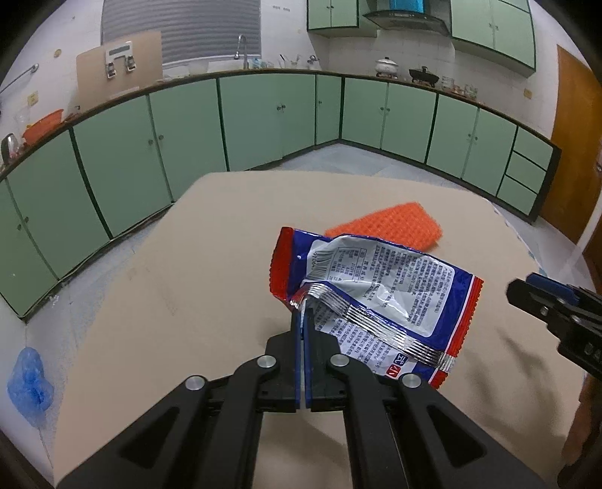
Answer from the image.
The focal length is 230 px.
(1) Need depth of the crinkly red-blue foil snack wrapper at (x=376, y=297) from the camera.
A. 2.8 inches
B. 4.8 inches
C. 1.7 inches
Solution: B.
(2) Need depth of the tan desk at (x=188, y=301) from the camera.
A. 3.4 inches
B. 7.2 inches
Solution: B.
(3) Need depth of the point at (x=375, y=296) from the camera.
A. 2.4 inches
B. 4.8 inches
Solution: B.
(4) Need depth of the point at (x=390, y=342) from the camera.
A. 7.3 inches
B. 4.4 inches
C. 19.7 inches
D. 12.0 inches
Solution: B.
(5) Need depth of the point at (x=288, y=400) from the camera.
A. 1.2 inches
B. 2.5 inches
C. 1.7 inches
D. 3.7 inches
Solution: B.
(6) Need depth of the point at (x=399, y=162) from the camera.
A. 73.0 inches
B. 119.1 inches
Solution: A.
